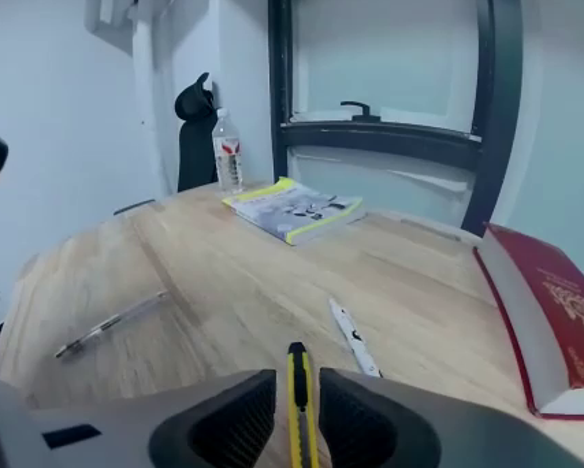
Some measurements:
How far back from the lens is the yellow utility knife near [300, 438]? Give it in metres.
0.08 meters
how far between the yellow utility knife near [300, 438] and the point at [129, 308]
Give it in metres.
0.21 meters
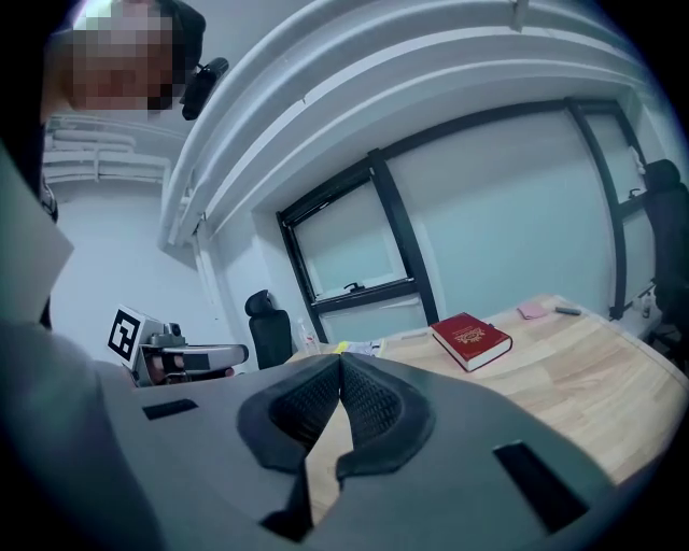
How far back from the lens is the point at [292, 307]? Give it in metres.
1.24 meters
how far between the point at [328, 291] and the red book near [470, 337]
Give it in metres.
1.09 meters
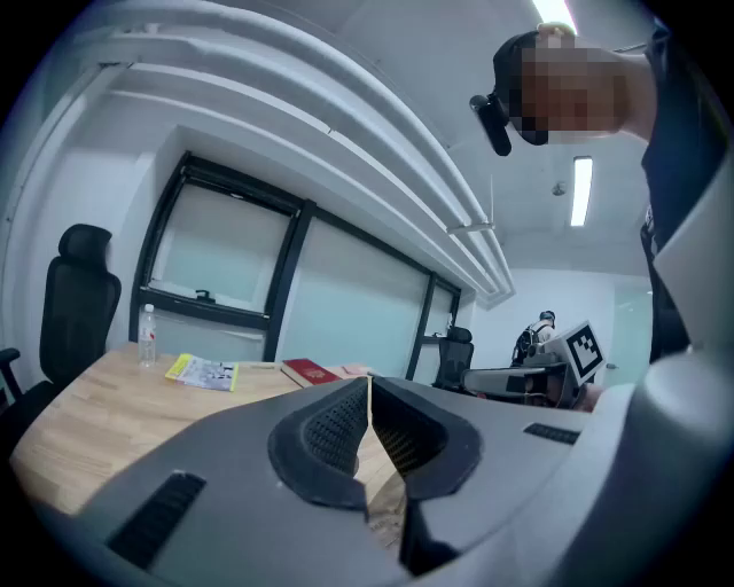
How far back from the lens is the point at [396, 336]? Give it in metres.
1.99 meters
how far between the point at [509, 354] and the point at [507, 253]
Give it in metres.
2.10 meters
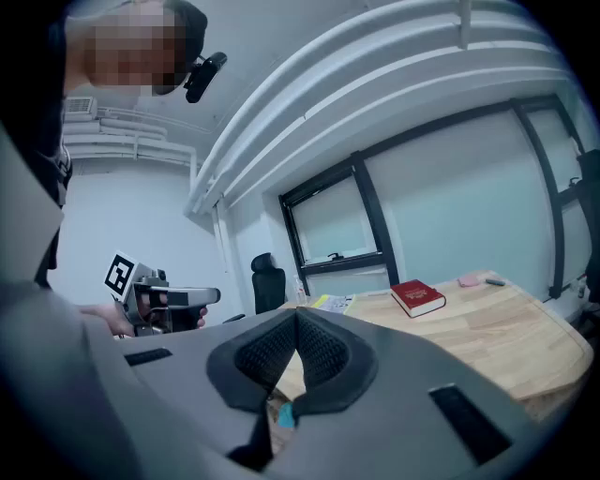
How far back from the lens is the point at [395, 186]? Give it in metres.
1.00 meters
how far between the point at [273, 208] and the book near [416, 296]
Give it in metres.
1.45 meters
